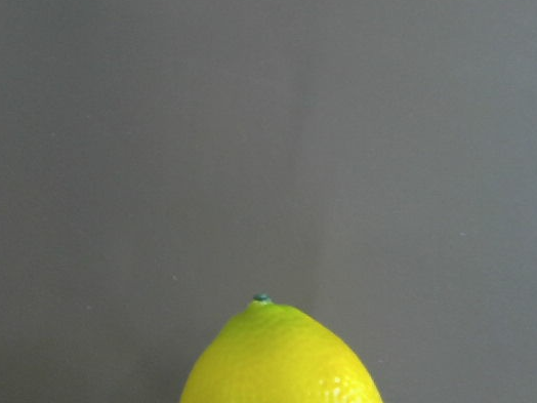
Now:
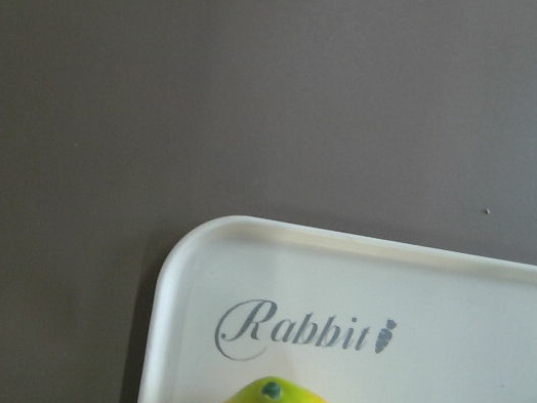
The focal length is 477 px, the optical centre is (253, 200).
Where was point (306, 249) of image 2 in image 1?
out of view
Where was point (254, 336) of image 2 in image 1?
out of view
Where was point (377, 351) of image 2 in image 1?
out of view
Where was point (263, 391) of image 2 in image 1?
moved
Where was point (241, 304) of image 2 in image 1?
out of view
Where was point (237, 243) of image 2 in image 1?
out of view
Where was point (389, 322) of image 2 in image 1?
out of view
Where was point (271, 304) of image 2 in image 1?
out of view
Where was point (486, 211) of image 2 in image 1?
out of view
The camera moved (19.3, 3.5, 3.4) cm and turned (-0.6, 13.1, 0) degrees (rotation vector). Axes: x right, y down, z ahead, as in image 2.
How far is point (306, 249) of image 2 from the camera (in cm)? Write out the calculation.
In image 1: out of view, so can't triangulate
Depth by eye ≈ 22.5 cm
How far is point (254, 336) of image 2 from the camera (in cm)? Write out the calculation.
In image 1: out of view, so can't triangulate
Depth by eye ≈ 21.7 cm
